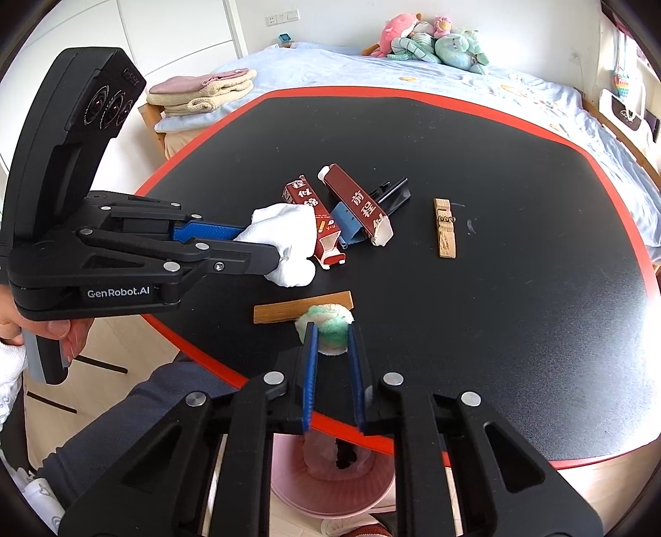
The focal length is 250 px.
What distance separates the spot at pixel (x=512, y=162) from the camera in cm?
Looks like 22.4 cm.
Find the distance between the spot at pixel (x=540, y=198) and the camera. [cm]
Looks like 18.7 cm.
Determine whether the spot at pixel (x=457, y=191) or the spot at pixel (x=462, y=257) is closer to the camera.
The closer one is the spot at pixel (x=462, y=257).
